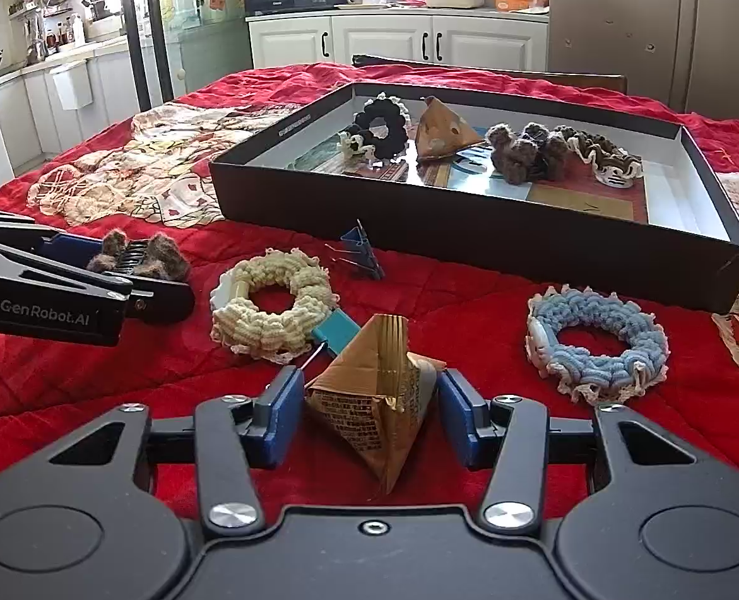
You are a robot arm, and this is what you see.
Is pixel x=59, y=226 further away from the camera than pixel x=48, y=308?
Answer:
yes
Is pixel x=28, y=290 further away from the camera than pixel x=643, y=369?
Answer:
no
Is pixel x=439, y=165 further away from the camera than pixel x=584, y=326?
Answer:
yes
